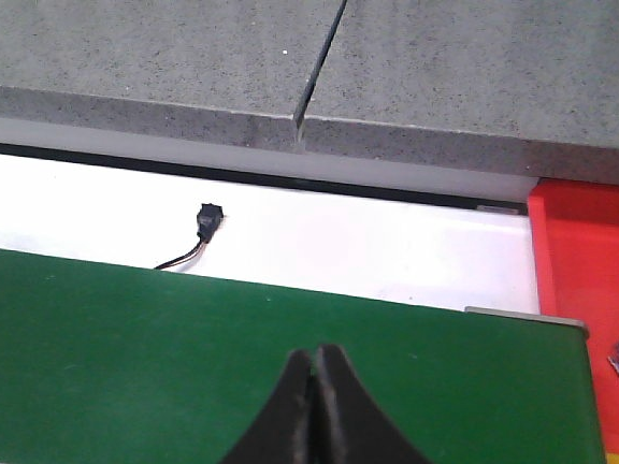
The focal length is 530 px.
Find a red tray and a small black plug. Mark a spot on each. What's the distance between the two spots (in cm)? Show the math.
Red tray: pixel (594, 230), depth: about 49.5 cm
Small black plug: pixel (210, 217), depth: about 50.6 cm
Difference across the image: about 36.0 cm
Depth difference = 50.6 - 49.5 = 1.1 cm
Total distance = sqrt(difference across the image^2 + depth difference^2) = sqrt(36.0^2 + 1.1^2) = 36.0 cm
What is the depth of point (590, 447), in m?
0.30
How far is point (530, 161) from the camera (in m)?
0.46
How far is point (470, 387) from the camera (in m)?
0.32
